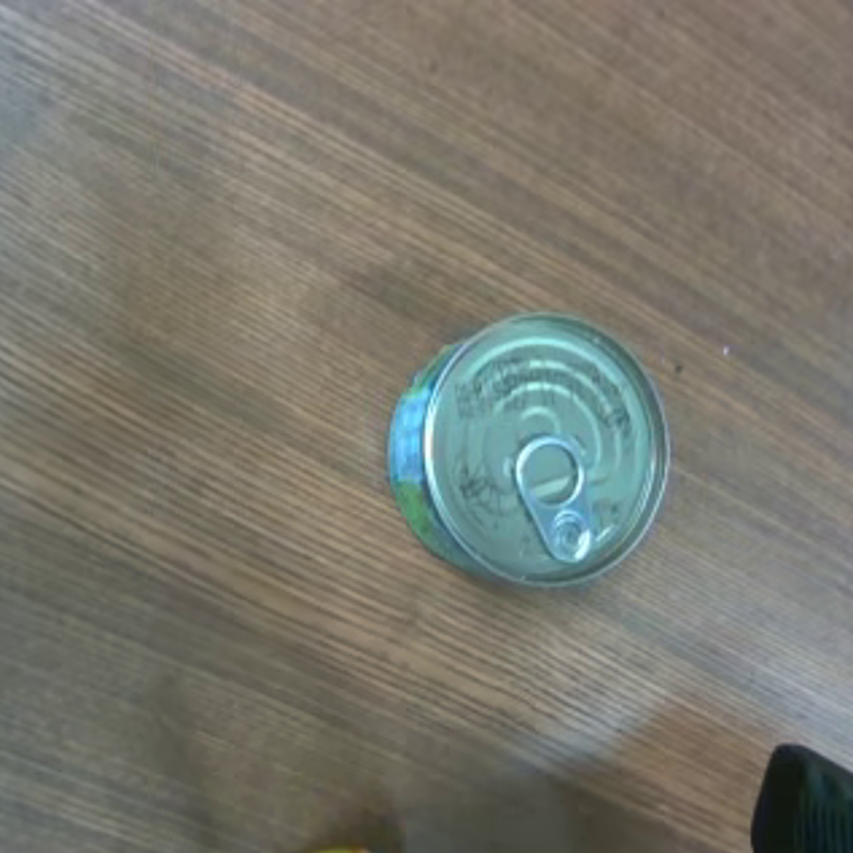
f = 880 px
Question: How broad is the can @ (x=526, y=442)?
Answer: roughly 80mm

